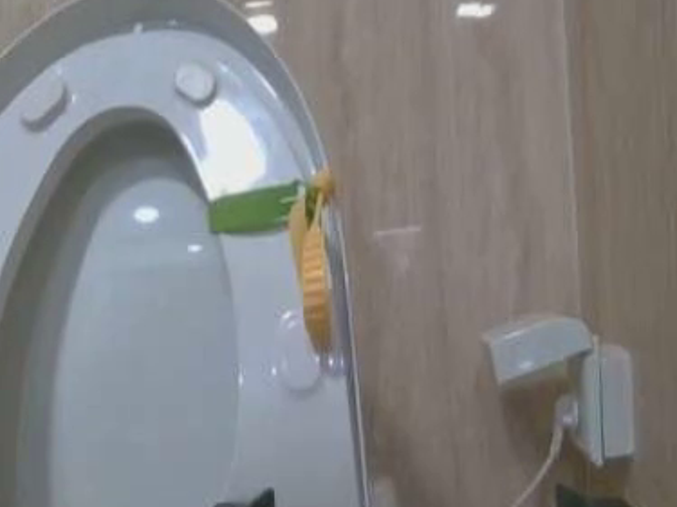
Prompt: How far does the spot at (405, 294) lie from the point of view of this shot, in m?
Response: About 0.724 m

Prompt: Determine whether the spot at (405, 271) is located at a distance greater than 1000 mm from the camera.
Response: No

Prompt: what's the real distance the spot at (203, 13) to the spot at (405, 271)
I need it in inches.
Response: About 12.7 in

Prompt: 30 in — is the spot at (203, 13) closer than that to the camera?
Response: Yes

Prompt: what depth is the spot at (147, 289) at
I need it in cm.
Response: About 51.7 cm

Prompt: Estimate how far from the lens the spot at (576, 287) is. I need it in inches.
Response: About 27.4 in

